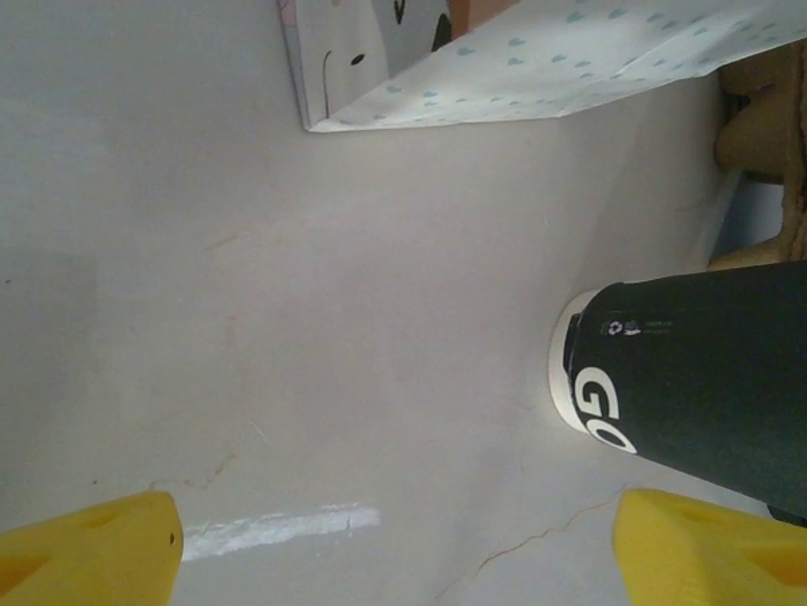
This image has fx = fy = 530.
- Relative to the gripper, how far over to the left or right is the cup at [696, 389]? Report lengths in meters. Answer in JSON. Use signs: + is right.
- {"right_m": 0.087}
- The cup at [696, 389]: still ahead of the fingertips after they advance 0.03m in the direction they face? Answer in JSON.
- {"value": true}
